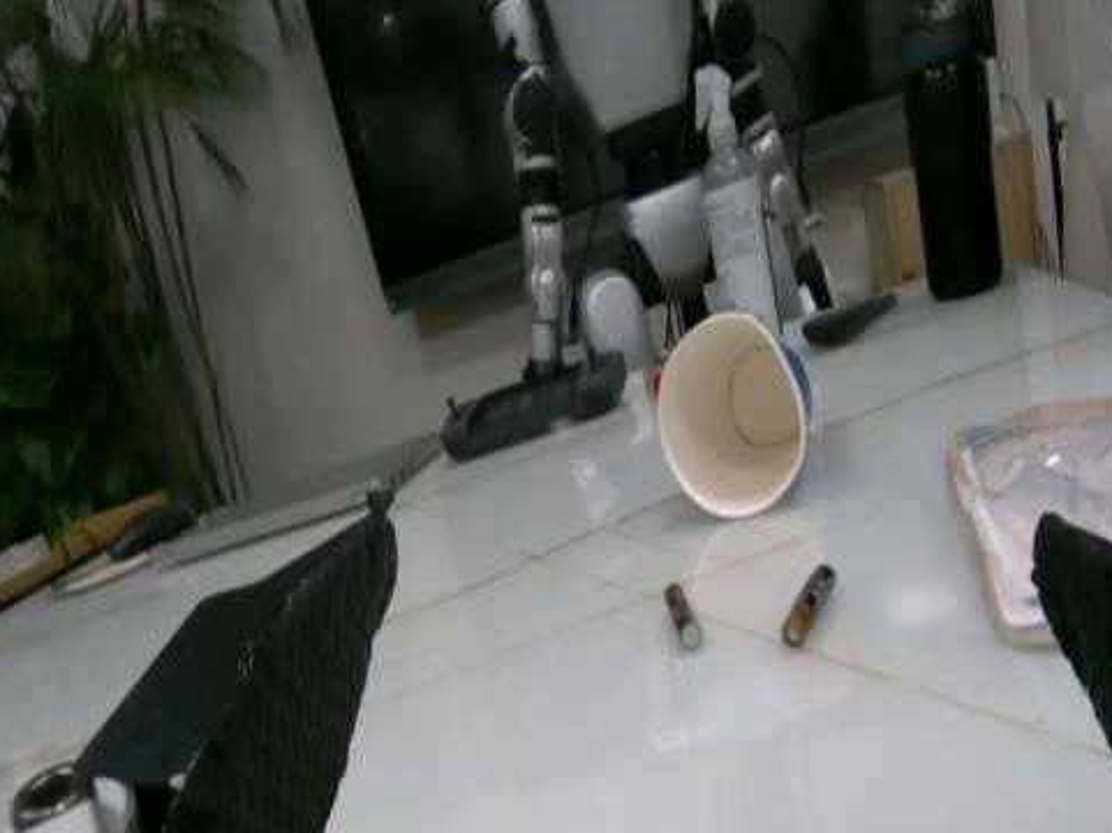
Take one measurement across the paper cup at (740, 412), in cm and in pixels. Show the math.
Real size ~ 8.5 cm
Opposite edges: (662, 447), (797, 388)
Size in the image = sqrt((797 - 662)**2 + (447 - 388)**2) = 147 px
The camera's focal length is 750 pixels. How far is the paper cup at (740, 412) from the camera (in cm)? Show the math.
Depth = focal length * real size / size in the image = 750 * 8.5 / 147 = 43.4 cm
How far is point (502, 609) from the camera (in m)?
0.45
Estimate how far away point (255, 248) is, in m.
2.81
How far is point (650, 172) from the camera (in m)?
1.09
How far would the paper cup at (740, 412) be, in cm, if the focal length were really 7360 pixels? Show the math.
Depth = focal length * real size / size in the image = 7360 * 8.5 / 147 = 425.6 cm
